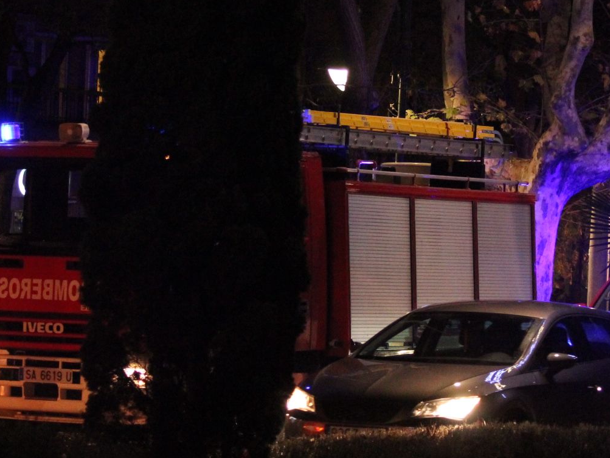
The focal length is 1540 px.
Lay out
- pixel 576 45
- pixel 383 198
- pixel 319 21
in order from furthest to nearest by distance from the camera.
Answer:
pixel 319 21
pixel 576 45
pixel 383 198

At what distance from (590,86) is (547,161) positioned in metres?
8.64

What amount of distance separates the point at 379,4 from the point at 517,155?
699 centimetres

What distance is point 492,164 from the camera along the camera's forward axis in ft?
69.0

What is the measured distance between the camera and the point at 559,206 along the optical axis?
22.9 metres

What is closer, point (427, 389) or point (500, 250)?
point (427, 389)

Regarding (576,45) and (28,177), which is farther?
(576,45)

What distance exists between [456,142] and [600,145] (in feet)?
18.0

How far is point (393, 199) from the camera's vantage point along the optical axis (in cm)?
1625

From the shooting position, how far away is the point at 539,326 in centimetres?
1307

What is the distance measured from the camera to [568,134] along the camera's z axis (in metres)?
22.3

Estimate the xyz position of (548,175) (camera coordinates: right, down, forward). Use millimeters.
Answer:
(3588, -793, 22593)

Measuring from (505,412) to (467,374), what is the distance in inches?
16.5

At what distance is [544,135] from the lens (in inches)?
886

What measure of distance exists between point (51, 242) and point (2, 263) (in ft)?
1.58

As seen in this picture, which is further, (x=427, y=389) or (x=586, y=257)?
(x=586, y=257)

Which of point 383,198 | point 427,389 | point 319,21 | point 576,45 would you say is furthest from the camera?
point 319,21

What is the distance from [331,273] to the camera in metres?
15.7

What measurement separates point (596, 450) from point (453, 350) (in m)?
2.60

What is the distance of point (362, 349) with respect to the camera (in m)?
13.5

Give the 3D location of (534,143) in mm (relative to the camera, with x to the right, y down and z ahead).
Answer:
(4001, -1492, 26817)

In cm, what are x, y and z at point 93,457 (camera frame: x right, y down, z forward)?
(-113, 123, 830)

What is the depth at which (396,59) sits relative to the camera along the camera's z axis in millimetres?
25190
